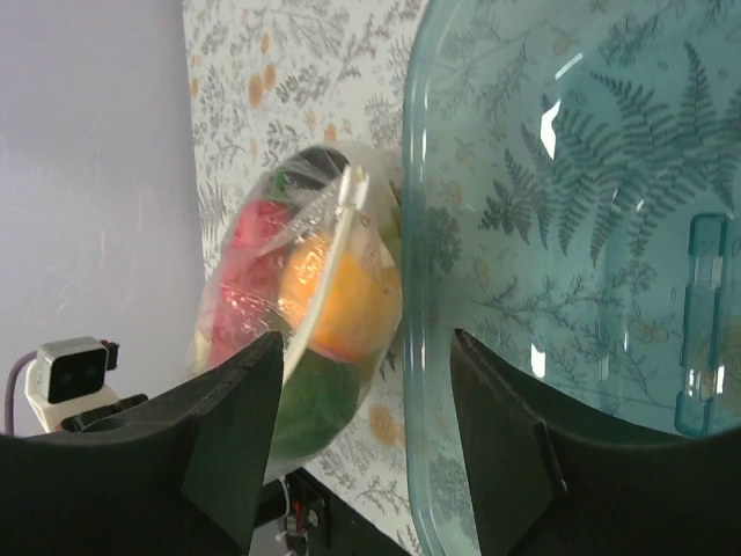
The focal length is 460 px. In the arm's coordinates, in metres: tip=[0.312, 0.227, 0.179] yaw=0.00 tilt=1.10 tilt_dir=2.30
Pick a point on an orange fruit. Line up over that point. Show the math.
Orange fruit: pixel (361, 312)
Spot straight below the gripper: (606, 291)
Error right in the image ≈ -0.074 m
Error up in the image ≈ -0.009 m
Image right, in the arm's axes = (cos(yaw), sin(yaw)) = (cos(0.00), sin(0.00)) = (1.000, 0.000)
Image up, in the arm's axes = (-sin(yaw), cos(yaw)) = (0.000, 1.000)
Move = error right × image right + error up × image up = -0.074 × (1.000, 0.000) + (-0.009) × (0.000, 1.000) = (-0.074, -0.009) m
New position = tip + move = (0.312, 0.227) + (-0.074, -0.009) = (0.238, 0.218) m
Distance to move = √((-0.074)² + (-0.009)²) = 0.075 m
Lined up already (within 0.02 m)? 0.075 ≥ 0.02, so no
